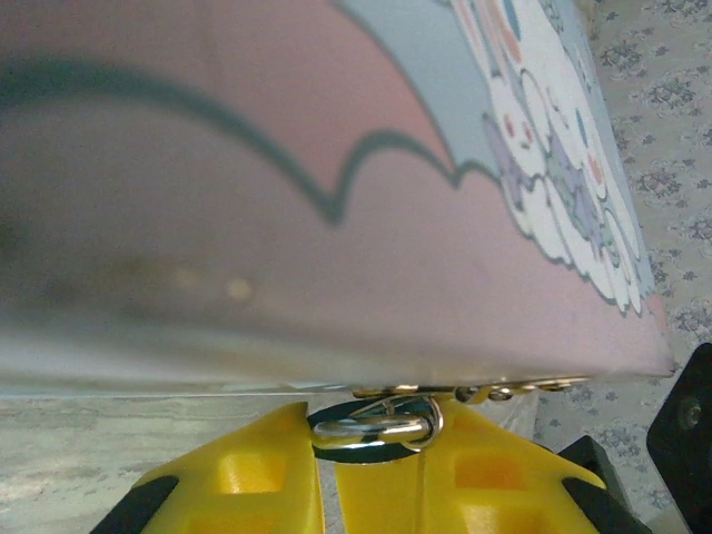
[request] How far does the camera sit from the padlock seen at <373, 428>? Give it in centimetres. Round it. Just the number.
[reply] 7
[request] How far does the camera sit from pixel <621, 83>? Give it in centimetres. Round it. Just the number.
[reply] 59
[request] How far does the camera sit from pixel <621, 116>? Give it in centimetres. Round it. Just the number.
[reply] 59
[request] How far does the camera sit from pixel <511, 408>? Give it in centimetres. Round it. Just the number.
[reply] 48
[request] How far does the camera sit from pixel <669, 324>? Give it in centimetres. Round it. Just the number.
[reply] 56
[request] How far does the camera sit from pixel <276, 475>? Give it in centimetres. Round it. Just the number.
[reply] 6
